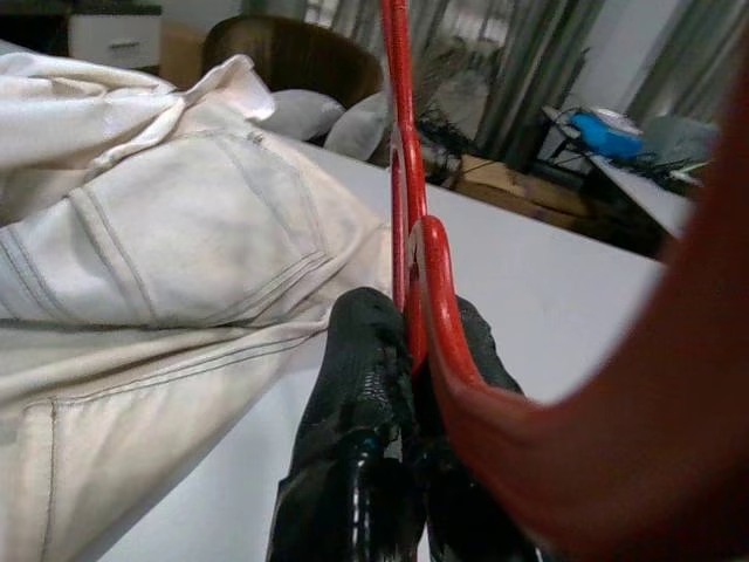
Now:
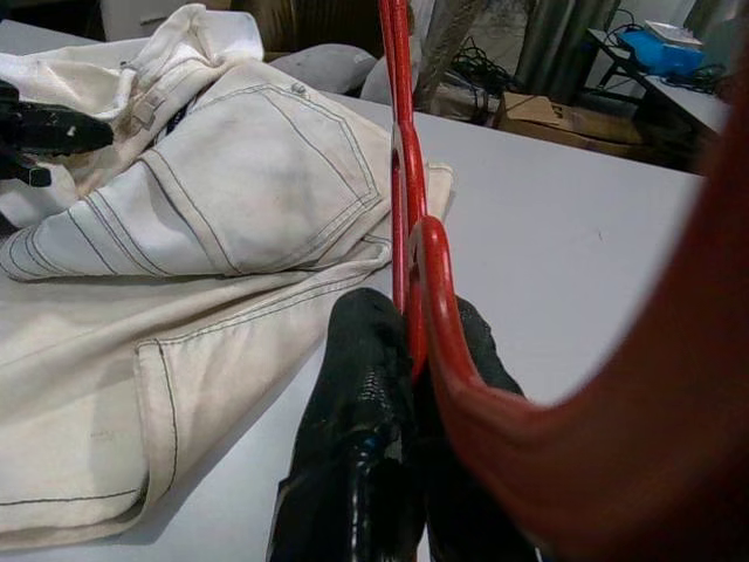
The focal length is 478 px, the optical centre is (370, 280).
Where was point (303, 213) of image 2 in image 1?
[243, 267]
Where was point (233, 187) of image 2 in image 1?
[169, 234]
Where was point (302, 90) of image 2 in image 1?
[260, 138]
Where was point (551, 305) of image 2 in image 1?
hidden
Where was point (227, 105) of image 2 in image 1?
[176, 147]
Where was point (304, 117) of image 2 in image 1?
[259, 166]
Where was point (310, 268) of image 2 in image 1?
[246, 326]
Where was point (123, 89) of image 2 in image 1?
[62, 119]
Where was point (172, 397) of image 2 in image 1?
[54, 475]
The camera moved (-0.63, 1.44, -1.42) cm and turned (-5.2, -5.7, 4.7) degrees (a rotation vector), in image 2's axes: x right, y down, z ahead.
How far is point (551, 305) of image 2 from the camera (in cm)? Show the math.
In image 1: hidden, so can't triangulate
Depth by eye ~ 37.3 cm
